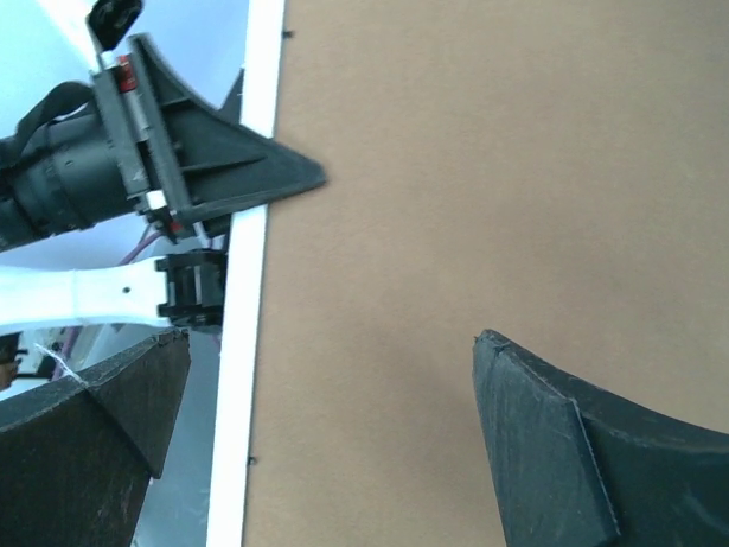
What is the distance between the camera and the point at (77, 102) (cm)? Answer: 26.4 centimeters
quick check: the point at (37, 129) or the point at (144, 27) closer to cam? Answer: the point at (37, 129)
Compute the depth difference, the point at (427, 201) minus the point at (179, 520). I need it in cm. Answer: -40.3 centimeters
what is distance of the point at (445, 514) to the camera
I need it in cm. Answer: 27.2 centimeters
